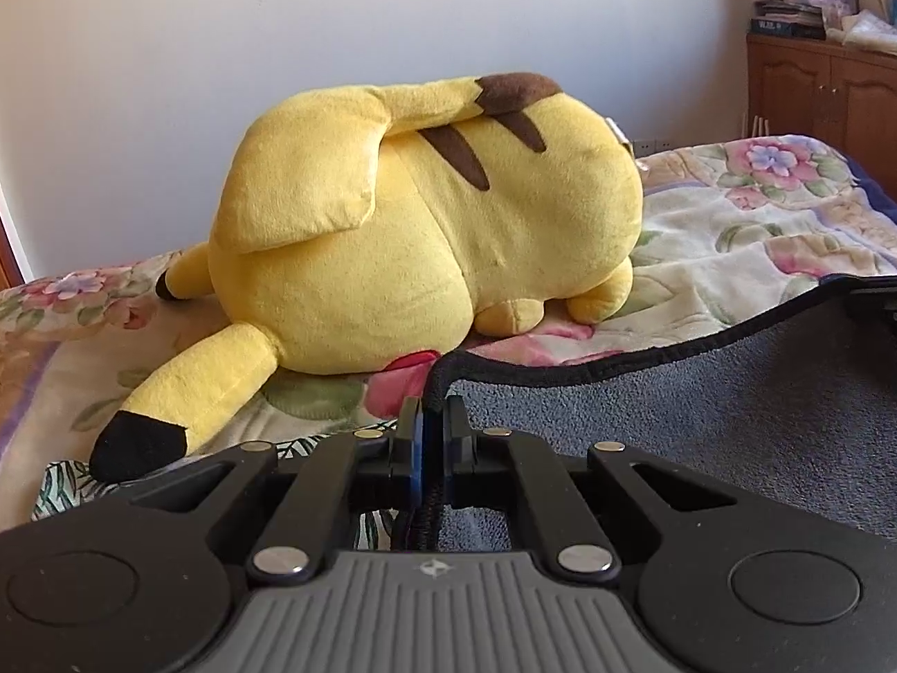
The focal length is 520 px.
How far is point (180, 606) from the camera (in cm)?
4.7
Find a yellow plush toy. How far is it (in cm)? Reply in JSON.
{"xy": [380, 223], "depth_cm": 37.6}
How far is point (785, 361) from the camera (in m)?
0.212
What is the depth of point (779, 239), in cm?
52.0
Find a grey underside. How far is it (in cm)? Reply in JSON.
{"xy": [799, 414], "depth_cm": 19.3}
